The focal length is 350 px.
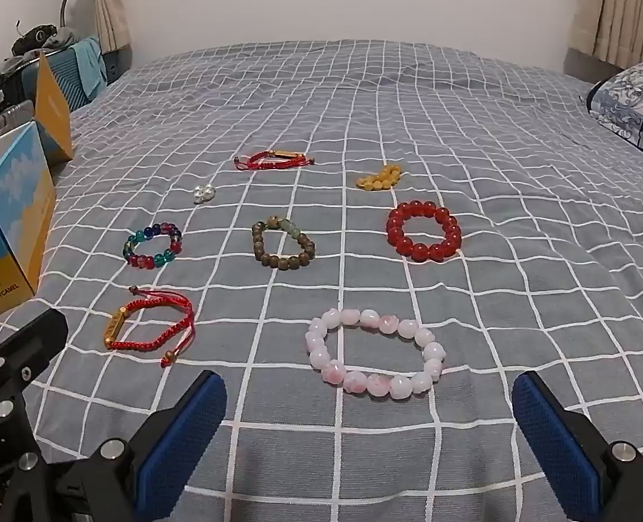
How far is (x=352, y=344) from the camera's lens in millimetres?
202

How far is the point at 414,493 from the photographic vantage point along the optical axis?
0.438 feet

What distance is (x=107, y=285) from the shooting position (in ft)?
0.86

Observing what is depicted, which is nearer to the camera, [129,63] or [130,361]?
[130,361]

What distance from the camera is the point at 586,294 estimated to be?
224 millimetres

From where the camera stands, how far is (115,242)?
0.31 metres

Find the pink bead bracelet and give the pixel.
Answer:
[375,357]

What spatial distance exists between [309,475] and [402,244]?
193 millimetres

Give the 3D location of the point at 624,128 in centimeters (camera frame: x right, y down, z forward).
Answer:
(75.7, -36.3, 61.2)

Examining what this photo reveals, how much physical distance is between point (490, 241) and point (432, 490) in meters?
0.22

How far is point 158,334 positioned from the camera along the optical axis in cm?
21.7

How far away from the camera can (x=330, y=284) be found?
9.86 inches

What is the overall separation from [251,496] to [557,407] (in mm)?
133

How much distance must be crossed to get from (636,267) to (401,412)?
0.29 m

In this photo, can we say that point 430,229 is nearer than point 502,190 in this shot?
Yes

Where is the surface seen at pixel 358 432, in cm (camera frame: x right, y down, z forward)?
(1.6, 8.3, 15.7)

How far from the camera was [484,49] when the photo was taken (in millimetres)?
1023

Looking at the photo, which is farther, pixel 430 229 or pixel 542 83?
pixel 542 83
